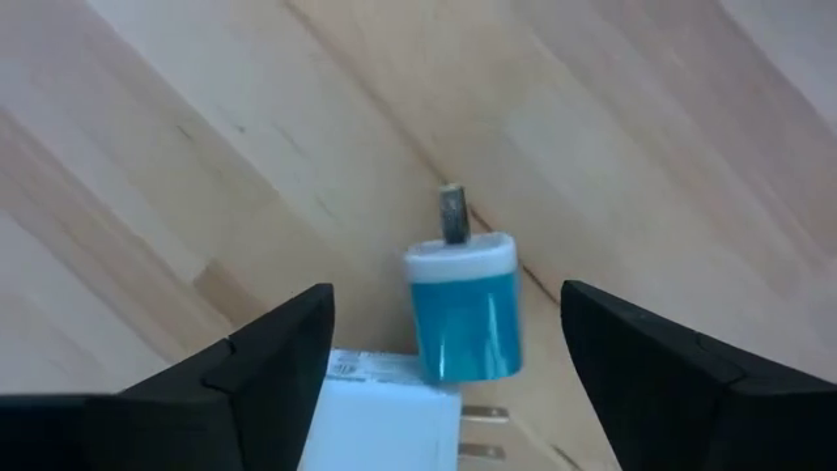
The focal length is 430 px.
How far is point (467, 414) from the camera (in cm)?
14.4
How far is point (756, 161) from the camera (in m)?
0.13
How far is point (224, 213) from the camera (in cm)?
14.0
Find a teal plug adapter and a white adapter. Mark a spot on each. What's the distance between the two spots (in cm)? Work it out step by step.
Teal plug adapter: at (464, 308), depth ≈ 11.3 cm
White adapter: at (381, 421), depth ≈ 12.0 cm
Difference in the image plane ≈ 4.0 cm
Depth difference = 12.0 - 11.3 = 0.7 cm
Total distance = √(difference in the image plane² + depth difference²) = √(4.0² + 0.7²) = 4.1 cm
